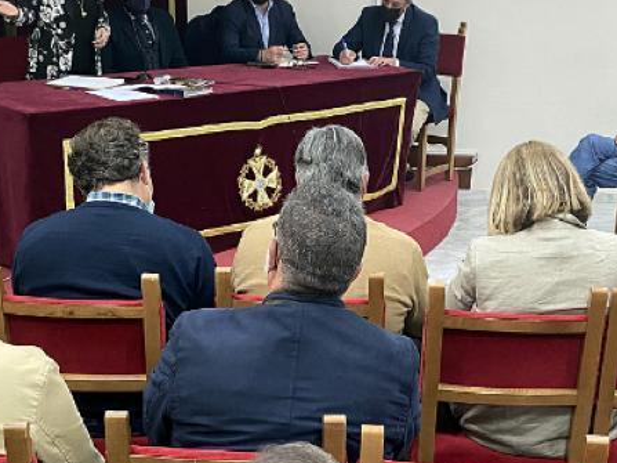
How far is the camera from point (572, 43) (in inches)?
275

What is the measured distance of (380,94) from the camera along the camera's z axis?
5.58 metres

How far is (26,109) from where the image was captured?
13.9ft

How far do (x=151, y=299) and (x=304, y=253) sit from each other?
523mm

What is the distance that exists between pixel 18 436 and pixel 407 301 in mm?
1393

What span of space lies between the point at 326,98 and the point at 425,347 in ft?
10.1

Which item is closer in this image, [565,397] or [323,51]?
[565,397]

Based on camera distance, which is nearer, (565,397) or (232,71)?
(565,397)

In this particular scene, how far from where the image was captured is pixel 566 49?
7.00m

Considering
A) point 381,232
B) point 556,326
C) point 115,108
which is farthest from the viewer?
point 115,108

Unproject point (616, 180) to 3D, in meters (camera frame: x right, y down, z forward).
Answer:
(1.73, -0.29, 5.57)

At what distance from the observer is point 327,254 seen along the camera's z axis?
6.27ft

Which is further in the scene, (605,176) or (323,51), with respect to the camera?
(323,51)

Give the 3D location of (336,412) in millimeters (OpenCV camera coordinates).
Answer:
(51, 337, 1833)

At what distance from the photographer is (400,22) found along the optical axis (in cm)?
650

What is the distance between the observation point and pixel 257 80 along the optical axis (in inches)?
204

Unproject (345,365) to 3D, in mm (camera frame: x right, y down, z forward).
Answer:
(70, 251, 1849)

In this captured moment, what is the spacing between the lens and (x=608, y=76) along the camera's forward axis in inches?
277

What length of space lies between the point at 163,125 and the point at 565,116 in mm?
3633

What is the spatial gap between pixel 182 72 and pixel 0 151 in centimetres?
129

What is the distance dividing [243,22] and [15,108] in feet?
8.05

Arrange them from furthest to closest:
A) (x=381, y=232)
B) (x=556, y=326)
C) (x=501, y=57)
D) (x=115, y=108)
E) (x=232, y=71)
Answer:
1. (x=501, y=57)
2. (x=232, y=71)
3. (x=115, y=108)
4. (x=381, y=232)
5. (x=556, y=326)

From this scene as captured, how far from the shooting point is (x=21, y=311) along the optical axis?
2340 mm
